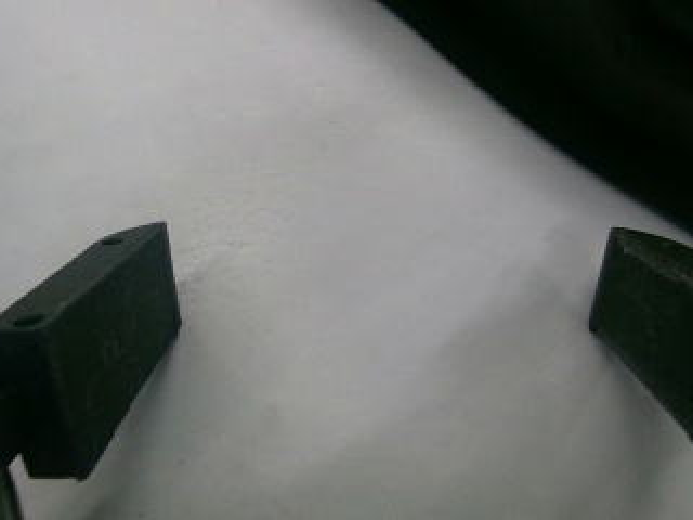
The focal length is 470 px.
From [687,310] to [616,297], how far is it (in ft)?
0.053

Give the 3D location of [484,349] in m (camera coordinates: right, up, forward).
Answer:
(0.029, -0.019, 0.097)

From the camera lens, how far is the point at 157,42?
133mm

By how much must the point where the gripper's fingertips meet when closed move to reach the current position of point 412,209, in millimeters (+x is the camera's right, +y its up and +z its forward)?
(9, 8, 4)

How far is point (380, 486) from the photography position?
0.284 ft

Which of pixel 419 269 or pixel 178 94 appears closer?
pixel 419 269

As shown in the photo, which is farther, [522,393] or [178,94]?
[178,94]

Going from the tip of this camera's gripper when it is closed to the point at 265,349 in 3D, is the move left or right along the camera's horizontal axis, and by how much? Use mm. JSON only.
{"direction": "left", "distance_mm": 23}

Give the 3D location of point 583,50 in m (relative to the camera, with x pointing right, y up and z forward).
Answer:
(0.060, 0.053, 0.116)

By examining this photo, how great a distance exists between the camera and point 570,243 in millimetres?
108

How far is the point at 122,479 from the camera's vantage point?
0.284ft

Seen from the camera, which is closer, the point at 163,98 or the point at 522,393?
the point at 522,393

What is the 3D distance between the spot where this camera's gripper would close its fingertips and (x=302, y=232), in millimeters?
17

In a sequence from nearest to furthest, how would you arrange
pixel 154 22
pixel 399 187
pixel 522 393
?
pixel 522 393 → pixel 399 187 → pixel 154 22

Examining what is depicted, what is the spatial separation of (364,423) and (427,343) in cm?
2.1

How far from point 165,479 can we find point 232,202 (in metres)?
0.060

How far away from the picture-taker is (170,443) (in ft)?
0.293

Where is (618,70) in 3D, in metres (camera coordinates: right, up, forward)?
(0.067, 0.047, 0.114)

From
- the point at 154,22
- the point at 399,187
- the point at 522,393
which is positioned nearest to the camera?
the point at 522,393

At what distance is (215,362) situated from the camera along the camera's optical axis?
9.6 centimetres

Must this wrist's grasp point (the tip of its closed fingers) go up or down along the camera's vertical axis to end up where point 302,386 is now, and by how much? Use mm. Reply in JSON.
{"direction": "down", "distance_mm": 30}

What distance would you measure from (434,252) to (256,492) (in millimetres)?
61

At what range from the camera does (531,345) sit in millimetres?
98

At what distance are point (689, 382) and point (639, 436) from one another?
0.029 m

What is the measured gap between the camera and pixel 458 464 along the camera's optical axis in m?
0.088

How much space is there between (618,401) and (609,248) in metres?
0.033

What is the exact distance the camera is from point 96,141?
0.119 metres
